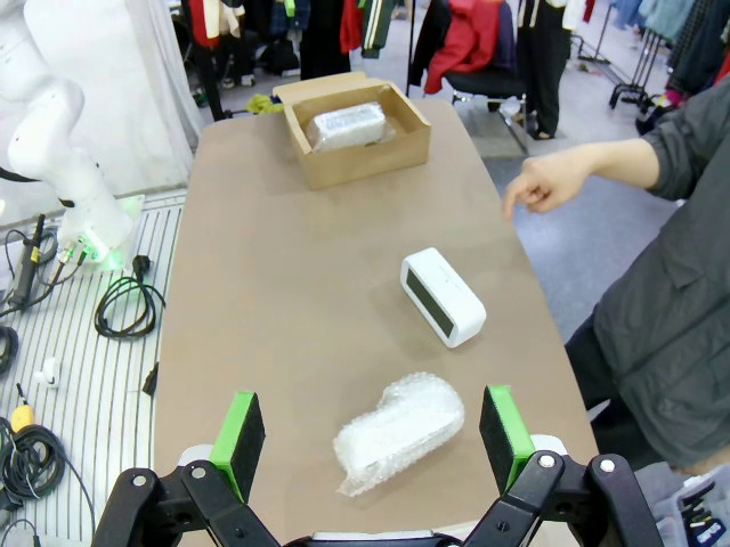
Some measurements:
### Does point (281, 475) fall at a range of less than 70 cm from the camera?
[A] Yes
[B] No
A

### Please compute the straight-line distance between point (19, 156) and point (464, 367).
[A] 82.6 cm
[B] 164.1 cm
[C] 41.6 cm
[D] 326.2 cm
A

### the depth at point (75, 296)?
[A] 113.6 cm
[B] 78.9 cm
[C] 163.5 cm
B

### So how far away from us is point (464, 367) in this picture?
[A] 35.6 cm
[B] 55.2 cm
B

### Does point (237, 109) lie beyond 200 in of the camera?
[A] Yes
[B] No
B

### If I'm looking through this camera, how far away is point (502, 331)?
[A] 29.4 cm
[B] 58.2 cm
B

